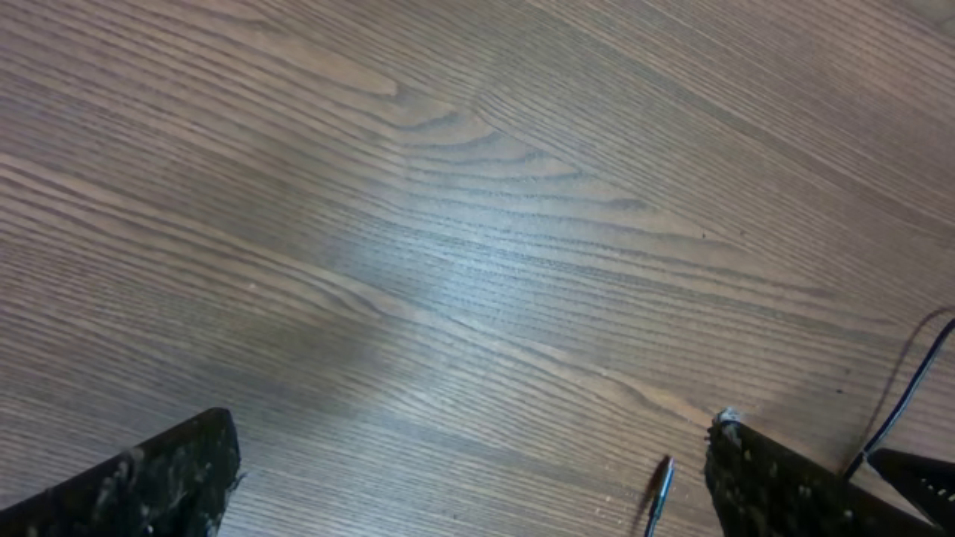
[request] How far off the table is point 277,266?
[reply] It's 0 mm up.
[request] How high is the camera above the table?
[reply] The camera is at 302 mm.
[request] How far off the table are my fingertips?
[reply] I'd estimate 210 mm.
